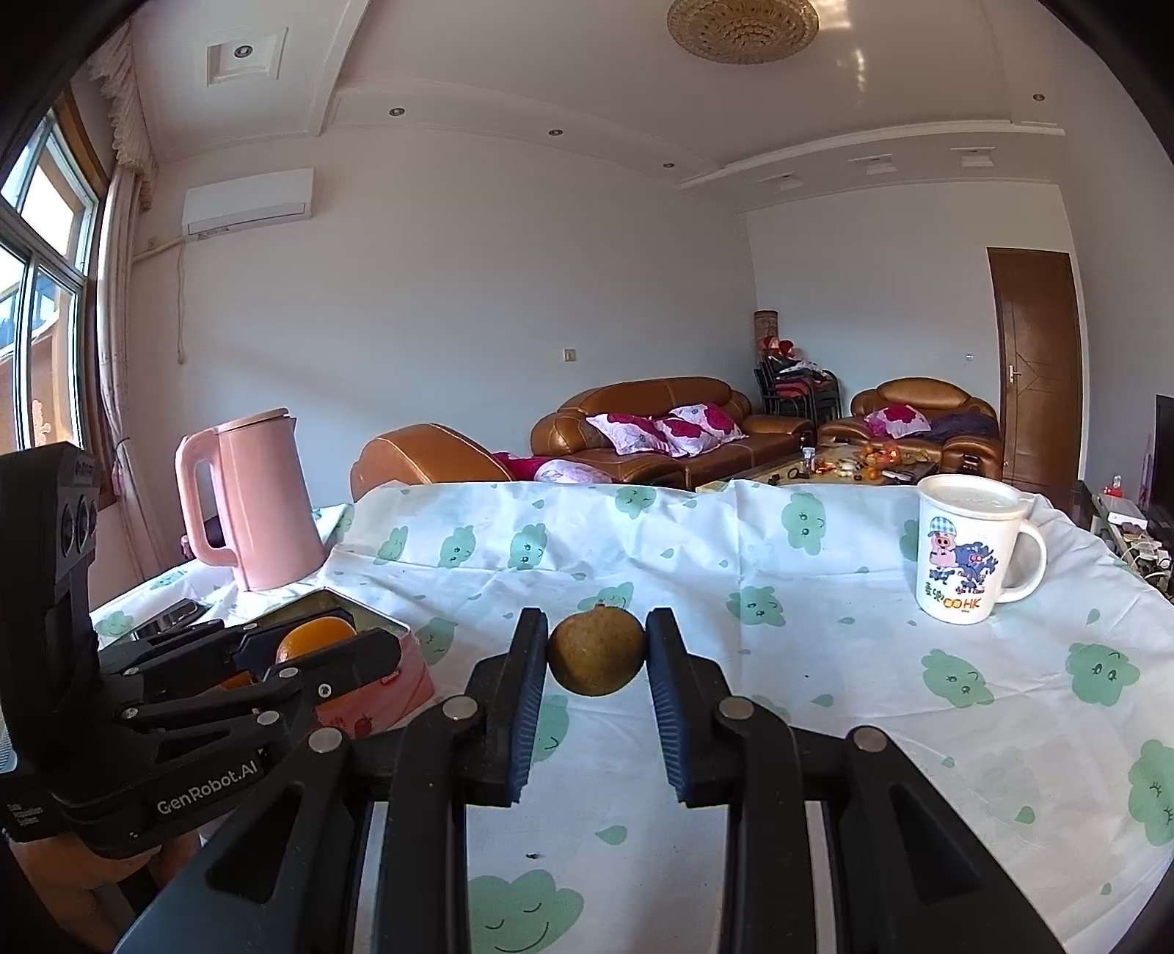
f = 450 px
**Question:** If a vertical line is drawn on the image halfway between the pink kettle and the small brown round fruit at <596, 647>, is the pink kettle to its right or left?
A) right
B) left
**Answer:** B

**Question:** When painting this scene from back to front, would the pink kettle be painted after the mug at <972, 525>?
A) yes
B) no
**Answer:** B

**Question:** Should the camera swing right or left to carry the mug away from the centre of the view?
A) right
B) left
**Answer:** B

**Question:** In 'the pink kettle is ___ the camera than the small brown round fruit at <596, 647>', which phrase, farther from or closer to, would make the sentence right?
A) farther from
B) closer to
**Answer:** A

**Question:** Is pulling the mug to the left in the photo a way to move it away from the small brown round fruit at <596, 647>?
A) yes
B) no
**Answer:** B

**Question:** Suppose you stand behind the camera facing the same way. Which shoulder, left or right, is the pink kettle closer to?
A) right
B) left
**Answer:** B

